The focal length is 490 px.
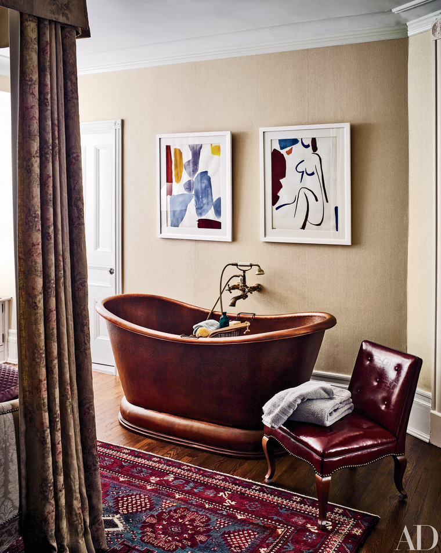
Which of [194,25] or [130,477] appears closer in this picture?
[130,477]

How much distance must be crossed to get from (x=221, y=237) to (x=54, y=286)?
87.6 inches

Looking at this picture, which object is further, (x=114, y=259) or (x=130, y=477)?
(x=114, y=259)

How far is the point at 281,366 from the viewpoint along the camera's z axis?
2.83 meters

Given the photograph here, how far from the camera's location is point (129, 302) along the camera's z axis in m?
3.84

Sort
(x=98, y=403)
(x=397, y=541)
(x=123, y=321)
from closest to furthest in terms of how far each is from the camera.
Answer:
(x=397, y=541) → (x=123, y=321) → (x=98, y=403)

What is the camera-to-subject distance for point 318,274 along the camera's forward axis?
3.63 meters

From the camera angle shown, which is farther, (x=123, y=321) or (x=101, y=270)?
(x=101, y=270)

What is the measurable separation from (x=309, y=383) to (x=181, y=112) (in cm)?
253

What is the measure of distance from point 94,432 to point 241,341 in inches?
39.6

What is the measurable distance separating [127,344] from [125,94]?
92.0 inches

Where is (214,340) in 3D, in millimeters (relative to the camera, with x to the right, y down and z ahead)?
(-32, 367, 2826)

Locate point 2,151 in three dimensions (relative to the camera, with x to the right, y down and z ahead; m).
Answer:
(-2.06, -1.19, 4.65)

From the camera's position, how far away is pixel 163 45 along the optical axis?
3.92 meters

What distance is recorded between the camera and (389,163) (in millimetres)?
3359

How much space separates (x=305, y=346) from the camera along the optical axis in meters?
2.88

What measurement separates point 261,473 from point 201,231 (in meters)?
1.99

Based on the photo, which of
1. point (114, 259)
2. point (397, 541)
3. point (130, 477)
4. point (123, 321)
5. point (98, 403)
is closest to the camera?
point (397, 541)

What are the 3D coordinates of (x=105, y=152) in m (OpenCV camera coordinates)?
(-1.04, -1.12, 4.47)

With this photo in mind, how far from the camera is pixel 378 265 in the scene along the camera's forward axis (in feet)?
11.3

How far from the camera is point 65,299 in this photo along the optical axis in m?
1.92

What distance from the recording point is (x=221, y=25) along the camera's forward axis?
3.48 metres

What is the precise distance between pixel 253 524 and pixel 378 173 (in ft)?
7.77
